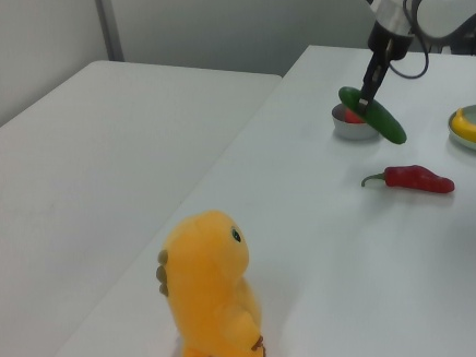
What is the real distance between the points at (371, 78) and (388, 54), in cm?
5.0
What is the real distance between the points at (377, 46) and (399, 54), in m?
0.041
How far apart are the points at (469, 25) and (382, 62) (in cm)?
22.5
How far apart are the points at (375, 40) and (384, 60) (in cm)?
3.9
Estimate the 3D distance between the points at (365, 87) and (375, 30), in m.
0.102
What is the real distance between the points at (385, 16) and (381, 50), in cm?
6.3
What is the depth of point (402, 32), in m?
1.138
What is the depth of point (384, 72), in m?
1.220
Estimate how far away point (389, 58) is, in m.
1.183
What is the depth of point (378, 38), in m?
1.170
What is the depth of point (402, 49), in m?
1.174
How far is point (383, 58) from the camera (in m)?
1.184
